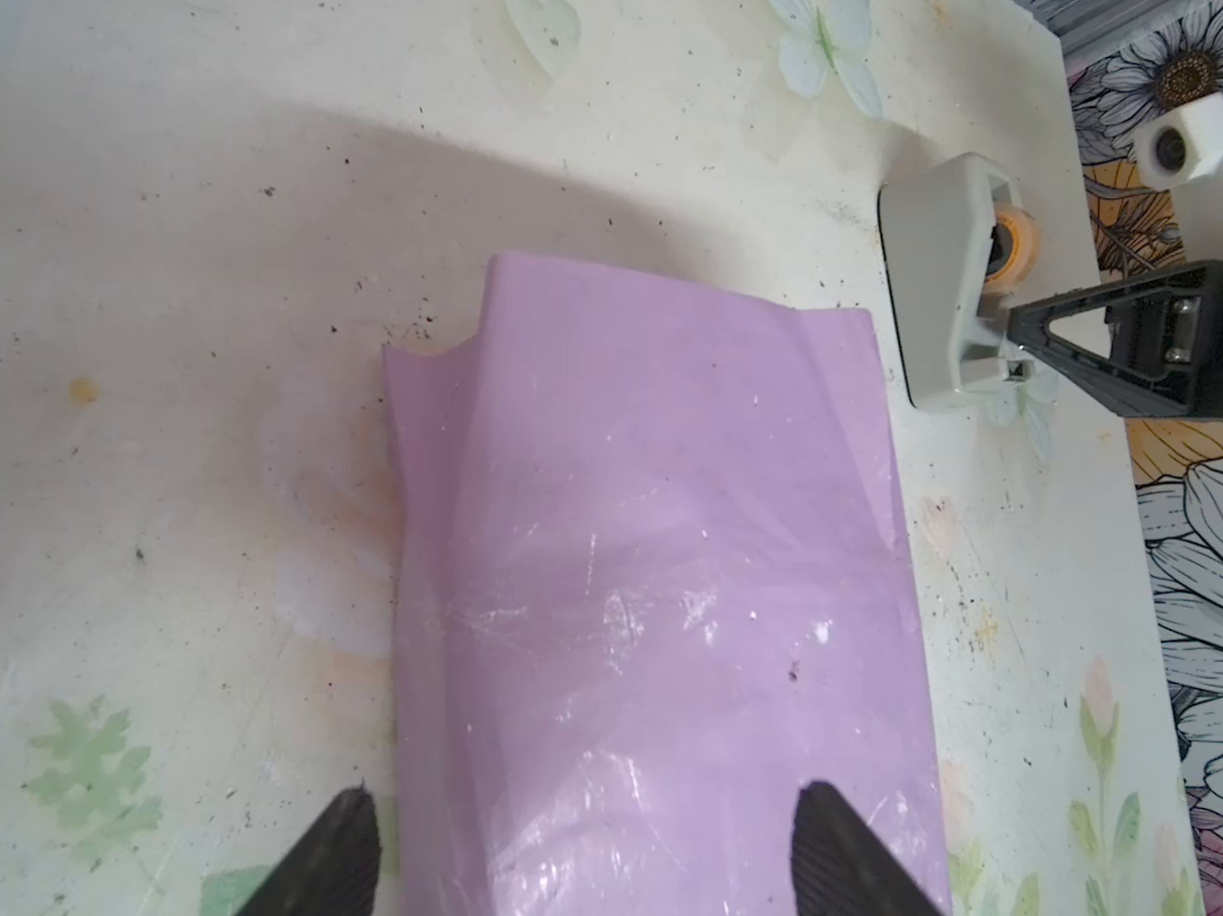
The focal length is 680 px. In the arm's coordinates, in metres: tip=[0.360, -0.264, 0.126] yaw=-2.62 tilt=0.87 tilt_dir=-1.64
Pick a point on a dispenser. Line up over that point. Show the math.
Dispenser: at (938, 282)
Spot straight below the gripper: (473, 779)
Error right in the image ≈ 0.271 m
Error up in the image ≈ 0.179 m
Image right, in the arm's axes = (cos(yaw), sin(yaw)) = (cos(-2.62), sin(-2.62)) = (-0.867, -0.498)
Image up, in the arm's axes = (-sin(yaw), cos(yaw)) = (0.498, -0.867)
Move = error right × image right + error up × image up = 0.271 × (-0.867, -0.498) + 0.179 × (0.498, -0.867) = (-0.146, -0.290) m
Goal = tip + move = (0.360, -0.264) + (-0.146, -0.290) = (0.214, -0.554) m
Distance to move = √((-0.146)² + (-0.290)²) = 0.325 m
Lined up to begin with (within 0.02 m)? 0.325 ≥ 0.02, so no
